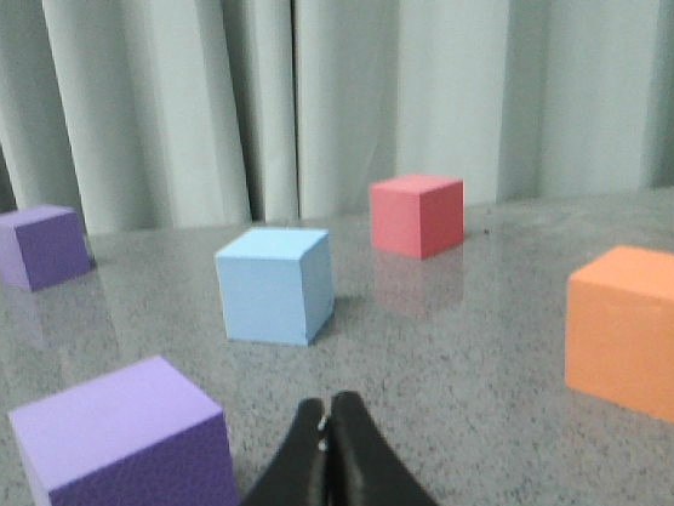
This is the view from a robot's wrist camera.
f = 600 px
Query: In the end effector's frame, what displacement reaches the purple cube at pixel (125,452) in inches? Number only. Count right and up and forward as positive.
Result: -2.7, -2.0, 2.6
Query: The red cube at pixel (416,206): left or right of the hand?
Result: right
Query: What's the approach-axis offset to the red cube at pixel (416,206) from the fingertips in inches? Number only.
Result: 16.0
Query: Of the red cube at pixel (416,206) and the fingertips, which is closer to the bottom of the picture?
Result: the fingertips
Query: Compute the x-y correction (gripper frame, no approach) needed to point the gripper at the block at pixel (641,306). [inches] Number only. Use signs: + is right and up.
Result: 5.6, -1.5
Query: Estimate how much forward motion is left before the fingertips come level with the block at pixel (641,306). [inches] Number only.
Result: 6.2
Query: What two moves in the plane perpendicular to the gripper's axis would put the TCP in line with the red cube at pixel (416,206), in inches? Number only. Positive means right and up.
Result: 2.9, -2.1
